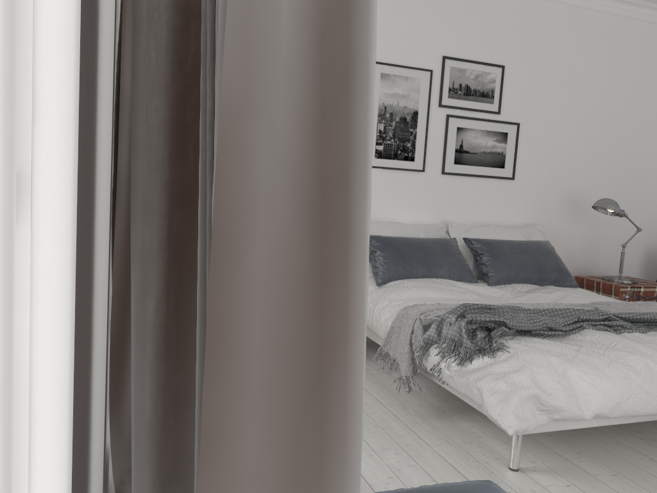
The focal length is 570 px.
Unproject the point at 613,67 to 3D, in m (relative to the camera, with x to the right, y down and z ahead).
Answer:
(2.59, -1.63, 5.17)

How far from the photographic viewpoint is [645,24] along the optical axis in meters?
5.24

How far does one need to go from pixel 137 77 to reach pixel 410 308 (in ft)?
8.82

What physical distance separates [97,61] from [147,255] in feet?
0.75

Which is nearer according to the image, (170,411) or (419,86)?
(170,411)

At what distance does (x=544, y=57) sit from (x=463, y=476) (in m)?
3.82

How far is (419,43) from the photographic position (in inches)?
177

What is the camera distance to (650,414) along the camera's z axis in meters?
2.52

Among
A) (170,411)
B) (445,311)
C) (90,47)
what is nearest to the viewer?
(90,47)

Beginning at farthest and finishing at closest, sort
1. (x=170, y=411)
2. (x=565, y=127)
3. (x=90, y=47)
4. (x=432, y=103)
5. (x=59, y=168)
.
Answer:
(x=565, y=127)
(x=432, y=103)
(x=170, y=411)
(x=90, y=47)
(x=59, y=168)

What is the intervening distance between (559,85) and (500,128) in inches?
28.2

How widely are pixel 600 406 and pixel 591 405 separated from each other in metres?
0.04

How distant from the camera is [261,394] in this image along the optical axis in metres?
0.28

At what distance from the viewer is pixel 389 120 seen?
448 centimetres

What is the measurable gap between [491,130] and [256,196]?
4.85 meters

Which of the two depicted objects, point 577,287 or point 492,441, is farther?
point 577,287

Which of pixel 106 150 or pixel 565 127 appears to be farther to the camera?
pixel 565 127

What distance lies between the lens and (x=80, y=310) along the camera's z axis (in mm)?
470

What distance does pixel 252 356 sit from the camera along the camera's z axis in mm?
274

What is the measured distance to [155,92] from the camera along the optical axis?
2.17ft

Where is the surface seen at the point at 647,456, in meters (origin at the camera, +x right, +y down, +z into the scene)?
(1.54, 1.01, 2.75)

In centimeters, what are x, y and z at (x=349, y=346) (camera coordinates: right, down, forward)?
(1, 5, 31)

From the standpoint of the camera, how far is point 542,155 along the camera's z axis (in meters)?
5.02
